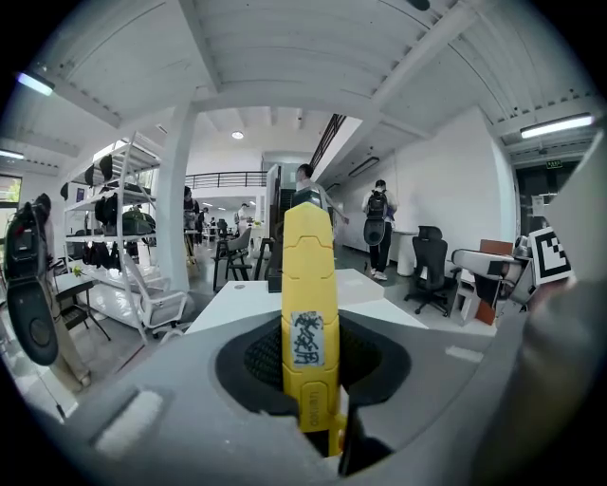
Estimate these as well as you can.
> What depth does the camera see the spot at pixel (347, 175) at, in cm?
about 424.5 centimetres
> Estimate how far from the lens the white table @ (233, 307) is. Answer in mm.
about 516 millimetres
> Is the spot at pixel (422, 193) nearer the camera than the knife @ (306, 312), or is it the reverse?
the knife @ (306, 312)
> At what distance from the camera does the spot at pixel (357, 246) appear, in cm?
about 442.3 centimetres
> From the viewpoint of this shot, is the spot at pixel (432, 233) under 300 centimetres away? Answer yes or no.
yes
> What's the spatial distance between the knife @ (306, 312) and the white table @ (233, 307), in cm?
about 58.7 centimetres
